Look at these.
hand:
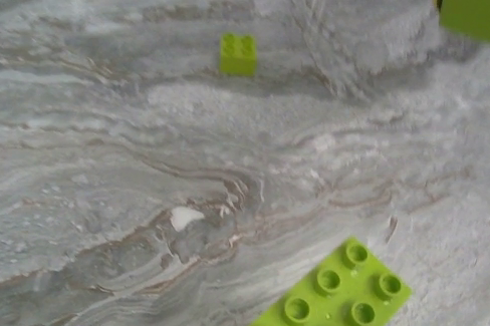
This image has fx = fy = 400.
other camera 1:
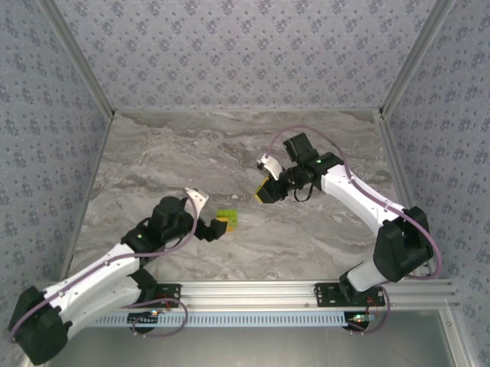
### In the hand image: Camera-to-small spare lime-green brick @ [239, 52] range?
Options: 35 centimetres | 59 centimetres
35 centimetres

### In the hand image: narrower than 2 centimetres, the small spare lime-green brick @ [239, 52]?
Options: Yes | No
No

